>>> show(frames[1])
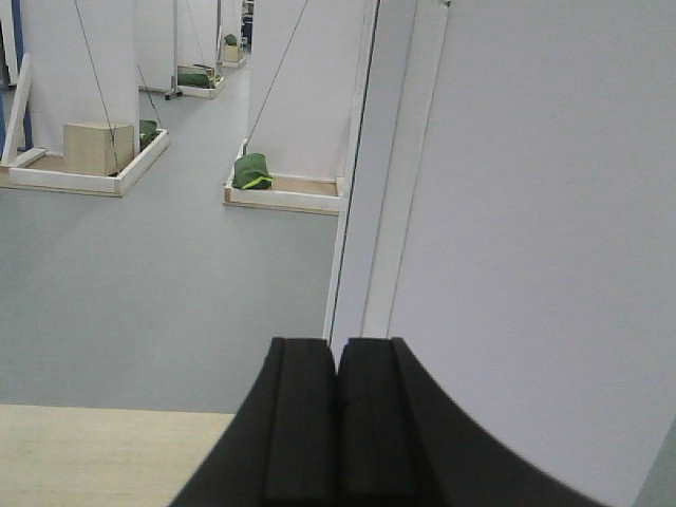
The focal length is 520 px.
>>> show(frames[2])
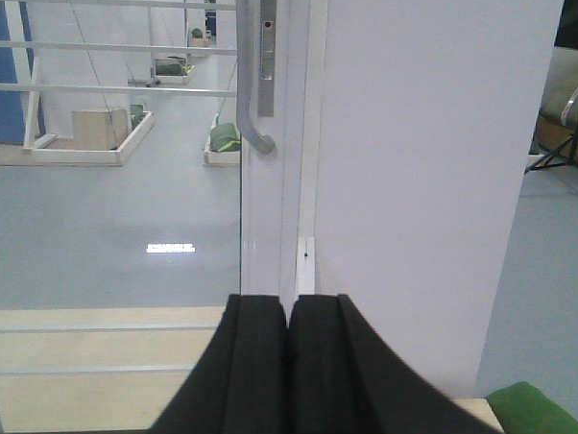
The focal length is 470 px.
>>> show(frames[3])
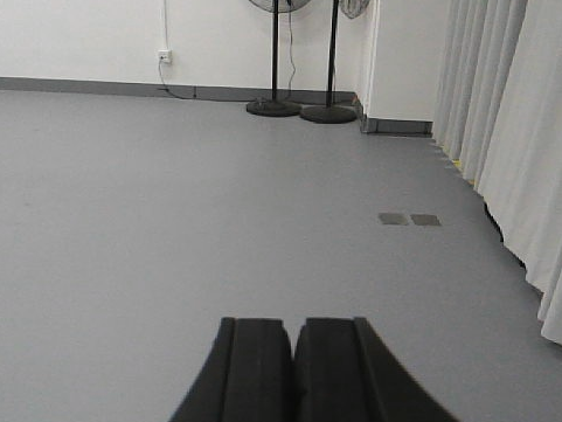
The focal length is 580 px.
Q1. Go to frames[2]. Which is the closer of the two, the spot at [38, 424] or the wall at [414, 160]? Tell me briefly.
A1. The wall at [414, 160] is in front.

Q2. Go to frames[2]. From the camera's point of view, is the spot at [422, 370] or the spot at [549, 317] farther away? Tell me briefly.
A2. Looks like the spot at [549, 317].

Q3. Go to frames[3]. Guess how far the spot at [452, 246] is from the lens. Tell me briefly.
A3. It's 218.8cm away.

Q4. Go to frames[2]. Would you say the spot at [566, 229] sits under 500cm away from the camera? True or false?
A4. true

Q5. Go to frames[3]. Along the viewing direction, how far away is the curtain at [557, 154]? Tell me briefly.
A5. I'd say 182.4cm.

